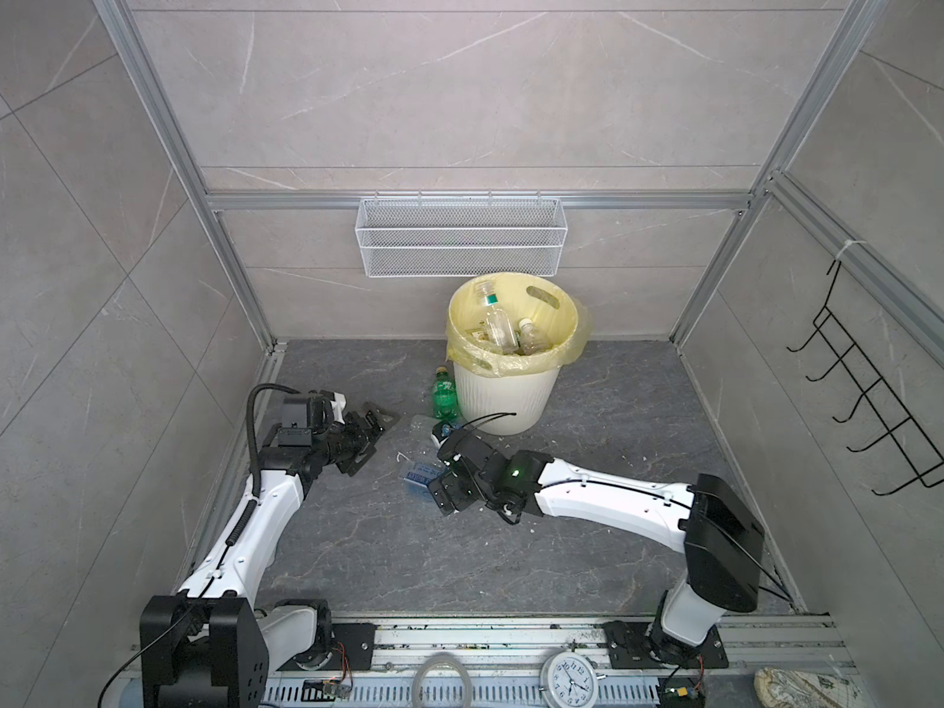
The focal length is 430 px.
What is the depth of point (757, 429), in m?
0.98
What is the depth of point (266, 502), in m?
0.52
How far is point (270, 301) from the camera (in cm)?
116.7
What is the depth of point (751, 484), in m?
1.00
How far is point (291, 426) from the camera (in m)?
0.64
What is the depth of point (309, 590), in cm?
81.6
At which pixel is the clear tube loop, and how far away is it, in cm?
(422, 668), 69.7 cm
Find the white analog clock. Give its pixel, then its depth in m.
(570, 678), 0.687 m
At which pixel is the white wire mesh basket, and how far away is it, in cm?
(383, 240), 90.8 cm
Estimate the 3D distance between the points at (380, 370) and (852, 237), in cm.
100.1
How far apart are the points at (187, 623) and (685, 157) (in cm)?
111.3
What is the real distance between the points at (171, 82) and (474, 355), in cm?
73.5
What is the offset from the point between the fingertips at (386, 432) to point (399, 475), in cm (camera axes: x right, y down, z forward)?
1.3, 10.2, 8.6
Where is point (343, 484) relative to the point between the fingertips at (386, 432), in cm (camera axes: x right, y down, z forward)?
-11.4, 13.0, 12.1
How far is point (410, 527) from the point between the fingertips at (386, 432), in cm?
21.7
